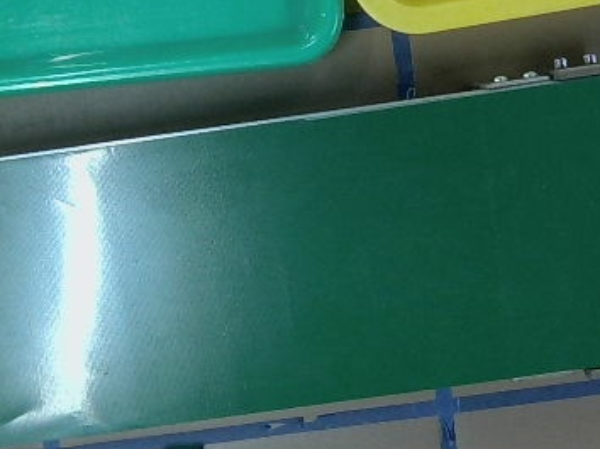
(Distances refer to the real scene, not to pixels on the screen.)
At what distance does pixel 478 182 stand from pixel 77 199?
0.20 metres

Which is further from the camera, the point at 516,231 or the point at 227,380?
the point at 227,380

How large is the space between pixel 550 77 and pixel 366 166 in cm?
10.1

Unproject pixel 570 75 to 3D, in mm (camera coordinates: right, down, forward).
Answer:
(131, -72, 370)

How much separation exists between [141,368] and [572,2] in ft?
0.97

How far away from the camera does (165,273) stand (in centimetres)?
41.2

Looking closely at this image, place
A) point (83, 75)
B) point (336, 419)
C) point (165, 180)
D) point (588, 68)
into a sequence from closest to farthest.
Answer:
point (588, 68), point (165, 180), point (83, 75), point (336, 419)

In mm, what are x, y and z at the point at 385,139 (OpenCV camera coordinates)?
(42, -42, 386)

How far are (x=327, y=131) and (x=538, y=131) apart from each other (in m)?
0.10

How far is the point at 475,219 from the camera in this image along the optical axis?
389 mm

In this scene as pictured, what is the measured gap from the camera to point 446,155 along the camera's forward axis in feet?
1.26

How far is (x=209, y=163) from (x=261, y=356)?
103mm

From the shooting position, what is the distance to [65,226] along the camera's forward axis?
41.3 centimetres

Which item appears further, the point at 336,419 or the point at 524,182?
the point at 336,419

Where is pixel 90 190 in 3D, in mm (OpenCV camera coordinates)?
(-104, -17, 407)

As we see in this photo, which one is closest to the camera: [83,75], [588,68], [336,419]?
[588,68]

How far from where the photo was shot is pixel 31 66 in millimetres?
454

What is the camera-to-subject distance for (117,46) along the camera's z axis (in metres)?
0.46

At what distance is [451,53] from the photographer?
44.0 centimetres

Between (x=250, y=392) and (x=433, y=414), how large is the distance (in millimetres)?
127

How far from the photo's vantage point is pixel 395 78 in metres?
0.45

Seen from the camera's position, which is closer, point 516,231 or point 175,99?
point 516,231

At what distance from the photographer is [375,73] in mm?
447
